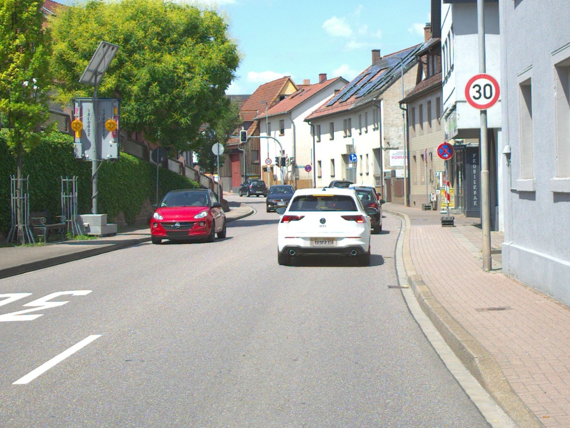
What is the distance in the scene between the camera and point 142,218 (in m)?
44.2

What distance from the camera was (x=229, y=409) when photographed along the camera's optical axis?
8.69 m

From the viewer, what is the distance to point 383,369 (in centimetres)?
1049

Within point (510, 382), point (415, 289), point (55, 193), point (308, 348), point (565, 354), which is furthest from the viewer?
point (55, 193)

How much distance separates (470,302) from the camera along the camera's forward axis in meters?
14.7

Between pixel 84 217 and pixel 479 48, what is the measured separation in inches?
488

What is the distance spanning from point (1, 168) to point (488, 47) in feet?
47.3

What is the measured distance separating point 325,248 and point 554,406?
1376 cm

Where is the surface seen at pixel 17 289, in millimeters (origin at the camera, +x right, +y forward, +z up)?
(-4187, 19329, -1174)

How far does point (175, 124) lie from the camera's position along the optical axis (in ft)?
148

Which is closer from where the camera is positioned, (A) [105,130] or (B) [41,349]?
(B) [41,349]

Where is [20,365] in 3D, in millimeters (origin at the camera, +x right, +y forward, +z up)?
(-2309, 10788, -1313)

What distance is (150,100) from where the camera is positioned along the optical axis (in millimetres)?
45107

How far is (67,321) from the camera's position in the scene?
47.3ft

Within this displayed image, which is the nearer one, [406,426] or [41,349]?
[406,426]

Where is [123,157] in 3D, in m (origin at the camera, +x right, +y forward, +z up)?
(-4.80, 36.75, 1.68)

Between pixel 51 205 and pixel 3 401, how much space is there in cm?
2585

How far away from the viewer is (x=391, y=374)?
1019 cm

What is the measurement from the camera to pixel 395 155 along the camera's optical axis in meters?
77.3

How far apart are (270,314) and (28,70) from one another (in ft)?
56.5

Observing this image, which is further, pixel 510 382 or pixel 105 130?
pixel 105 130

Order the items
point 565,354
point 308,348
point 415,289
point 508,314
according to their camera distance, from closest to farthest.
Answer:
point 565,354 < point 308,348 < point 508,314 < point 415,289

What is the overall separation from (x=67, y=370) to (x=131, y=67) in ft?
117
